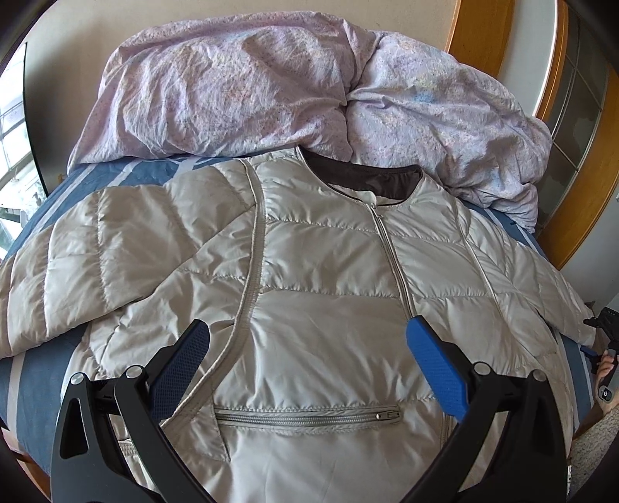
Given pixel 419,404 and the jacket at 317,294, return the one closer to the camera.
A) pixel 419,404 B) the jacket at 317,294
A
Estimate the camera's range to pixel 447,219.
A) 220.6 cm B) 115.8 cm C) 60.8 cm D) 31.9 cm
D
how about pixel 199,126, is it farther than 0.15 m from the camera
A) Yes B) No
A
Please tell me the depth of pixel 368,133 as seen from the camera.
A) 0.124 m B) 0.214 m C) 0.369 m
C
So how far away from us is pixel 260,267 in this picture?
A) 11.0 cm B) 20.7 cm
B
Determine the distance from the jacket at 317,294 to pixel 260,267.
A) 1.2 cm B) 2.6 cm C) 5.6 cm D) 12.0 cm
C
